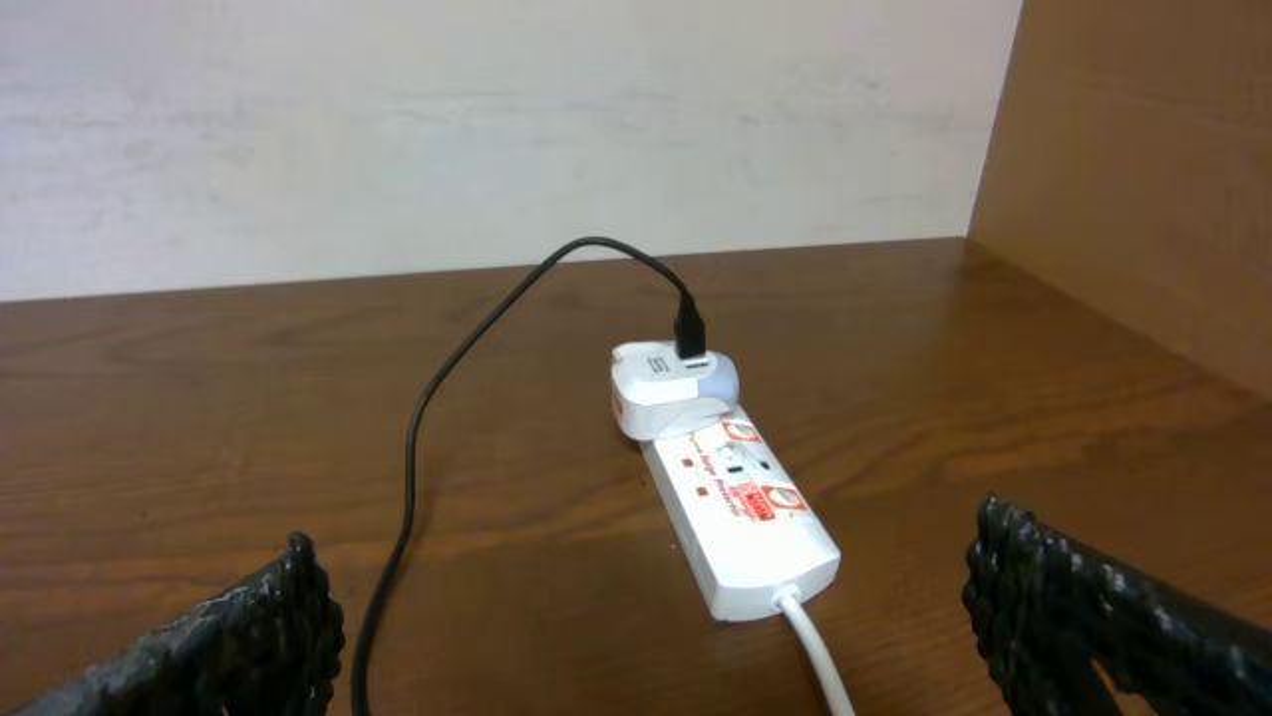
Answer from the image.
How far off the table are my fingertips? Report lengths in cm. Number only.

16.7

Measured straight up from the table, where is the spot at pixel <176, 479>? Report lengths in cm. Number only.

0.0

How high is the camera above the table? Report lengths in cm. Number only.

24.5

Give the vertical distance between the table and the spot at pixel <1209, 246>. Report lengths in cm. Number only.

8.4

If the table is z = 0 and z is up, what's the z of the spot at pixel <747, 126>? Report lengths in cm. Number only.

12.4

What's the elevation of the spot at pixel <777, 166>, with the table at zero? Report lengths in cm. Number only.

8.5

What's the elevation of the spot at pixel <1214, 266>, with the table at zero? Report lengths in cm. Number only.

7.2

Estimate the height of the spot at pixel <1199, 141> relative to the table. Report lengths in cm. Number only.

15.0

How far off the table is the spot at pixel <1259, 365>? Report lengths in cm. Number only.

2.0

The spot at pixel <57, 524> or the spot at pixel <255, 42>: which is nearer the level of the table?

spot at pixel <57, 524>

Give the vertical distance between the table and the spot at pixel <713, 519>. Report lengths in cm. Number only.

2.6

